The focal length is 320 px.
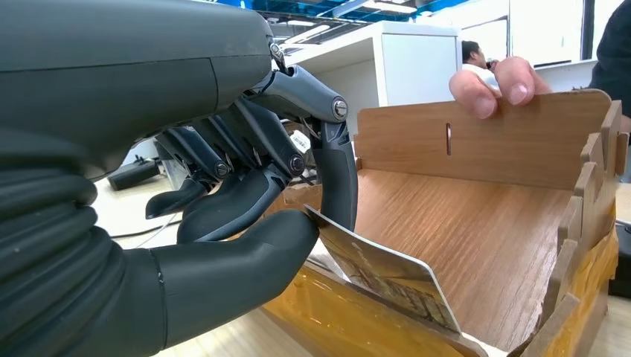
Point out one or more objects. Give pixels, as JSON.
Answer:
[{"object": "card", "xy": [387, 275]}]

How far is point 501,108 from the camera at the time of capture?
0.231m

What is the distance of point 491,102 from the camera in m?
0.227

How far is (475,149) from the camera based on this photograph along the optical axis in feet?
0.833

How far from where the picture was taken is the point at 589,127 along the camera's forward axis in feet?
0.649

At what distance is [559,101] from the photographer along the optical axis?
20.5cm

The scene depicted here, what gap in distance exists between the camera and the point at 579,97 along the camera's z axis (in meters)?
0.197

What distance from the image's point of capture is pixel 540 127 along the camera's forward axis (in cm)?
21.7
